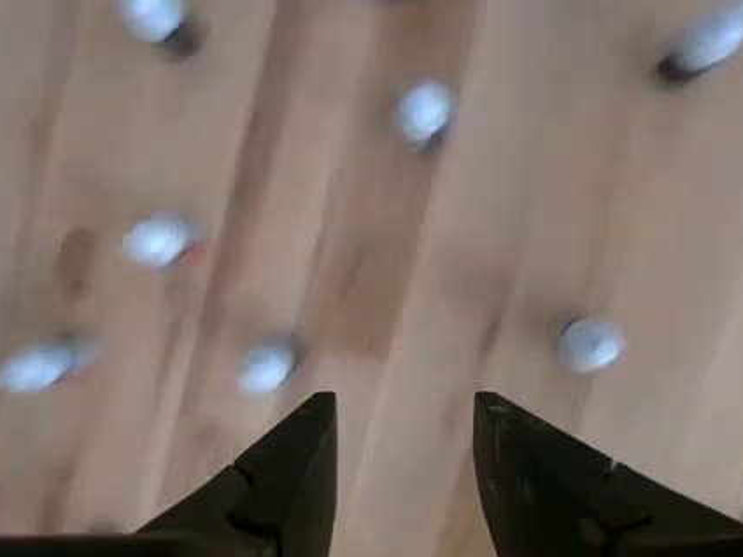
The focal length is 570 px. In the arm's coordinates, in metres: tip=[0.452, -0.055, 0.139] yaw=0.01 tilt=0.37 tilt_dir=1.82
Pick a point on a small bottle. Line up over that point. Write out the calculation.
Small bottle: at (715, 37)
Spot straight below the gripper: (408, 358)
Gap right in the image ≈ 0.106 m
Gap up in the image ≈ 0.115 m
Image right, in the arm's axes = (cos(yaw), sin(yaw)) = (cos(0.01), sin(0.01)) = (1.000, 0.010)
Image up, in the arm's axes = (-sin(yaw), cos(yaw)) = (-0.010, 1.000)
Move = gap right × image right + gap up × image up = 0.106 × (1.000, 0.010) + 0.115 × (-0.010, 1.000) = (0.105, 0.116) m
Goal = tip + move = (0.452, -0.055) + (0.105, 0.116) = (0.557, 0.061) m
Length of the move = √(0.105² + 0.116²) = 0.156 m
Lined up before the move (within 0.02 m)? 0.156 ≥ 0.02, so no
